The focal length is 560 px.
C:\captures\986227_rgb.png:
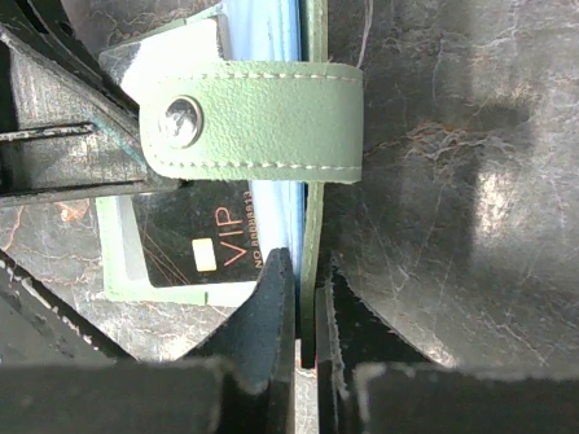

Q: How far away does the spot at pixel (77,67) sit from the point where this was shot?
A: 195 mm
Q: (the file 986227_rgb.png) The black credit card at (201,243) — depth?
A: 193 mm
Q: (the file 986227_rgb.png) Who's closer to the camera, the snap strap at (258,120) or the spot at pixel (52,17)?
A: the snap strap at (258,120)
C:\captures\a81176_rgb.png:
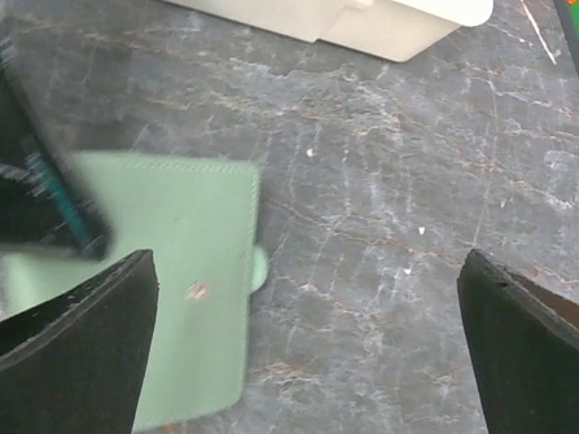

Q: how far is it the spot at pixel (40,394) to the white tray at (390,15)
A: 228 mm
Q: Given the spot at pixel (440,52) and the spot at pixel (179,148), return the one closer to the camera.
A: the spot at pixel (179,148)
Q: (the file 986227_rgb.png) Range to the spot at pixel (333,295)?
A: 108 mm
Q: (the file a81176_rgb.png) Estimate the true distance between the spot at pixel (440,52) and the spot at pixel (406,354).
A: 174 mm
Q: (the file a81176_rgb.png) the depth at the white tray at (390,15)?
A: 259 mm
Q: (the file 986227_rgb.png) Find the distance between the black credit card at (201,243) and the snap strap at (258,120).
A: 99 mm
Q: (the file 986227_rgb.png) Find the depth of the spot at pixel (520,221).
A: 130 mm
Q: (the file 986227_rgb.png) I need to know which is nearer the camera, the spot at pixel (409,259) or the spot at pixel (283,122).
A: the spot at pixel (283,122)
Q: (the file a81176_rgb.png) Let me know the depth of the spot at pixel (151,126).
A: 261 mm
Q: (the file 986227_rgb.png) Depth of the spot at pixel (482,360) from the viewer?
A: 139 mm
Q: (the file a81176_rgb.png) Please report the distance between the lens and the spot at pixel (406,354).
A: 277 mm
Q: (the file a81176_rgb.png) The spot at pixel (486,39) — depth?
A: 336 mm
